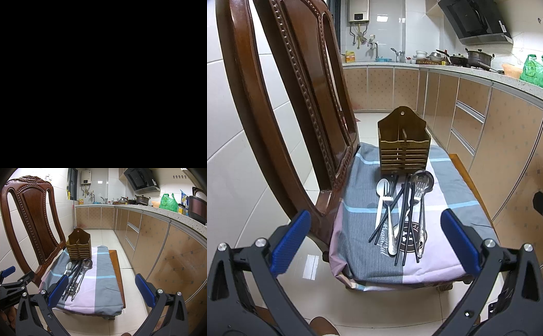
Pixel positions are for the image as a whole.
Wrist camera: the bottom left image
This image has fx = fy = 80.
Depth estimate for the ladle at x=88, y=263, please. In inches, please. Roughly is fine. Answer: Looks like 17 in.
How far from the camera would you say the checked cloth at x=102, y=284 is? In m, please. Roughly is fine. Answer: It's roughly 0.34 m from the lens.
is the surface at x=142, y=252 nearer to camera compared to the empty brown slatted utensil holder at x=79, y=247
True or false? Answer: false
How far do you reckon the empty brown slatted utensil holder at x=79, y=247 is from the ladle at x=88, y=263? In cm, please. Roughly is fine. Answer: About 10 cm.
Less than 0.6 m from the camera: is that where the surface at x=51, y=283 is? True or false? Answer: true
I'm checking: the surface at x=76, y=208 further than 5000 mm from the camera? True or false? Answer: false
